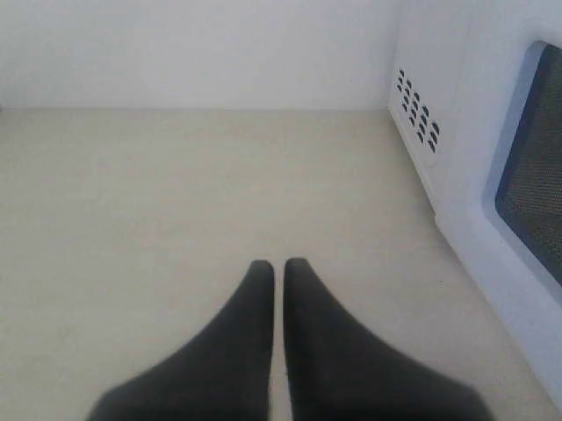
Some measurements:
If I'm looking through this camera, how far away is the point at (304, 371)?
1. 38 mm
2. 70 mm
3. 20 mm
2
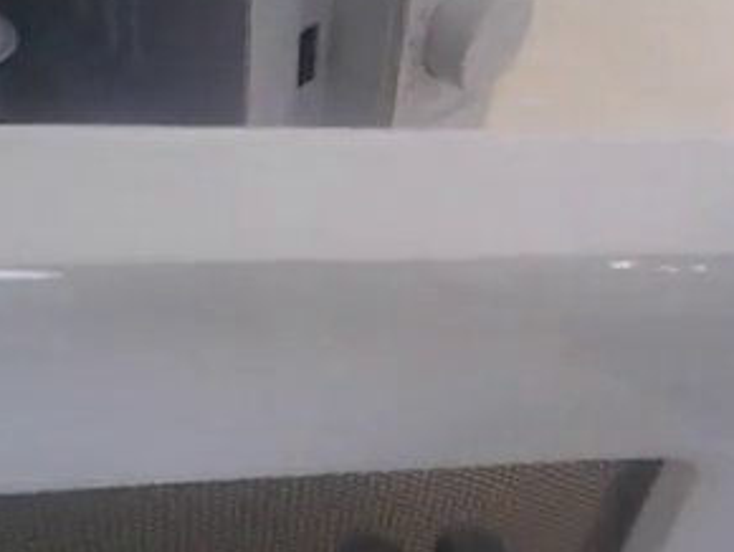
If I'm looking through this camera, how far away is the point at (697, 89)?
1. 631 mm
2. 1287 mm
1
